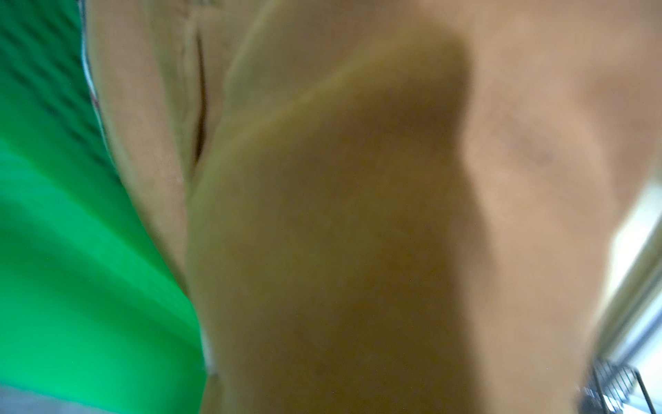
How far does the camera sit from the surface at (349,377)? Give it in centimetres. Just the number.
8.1
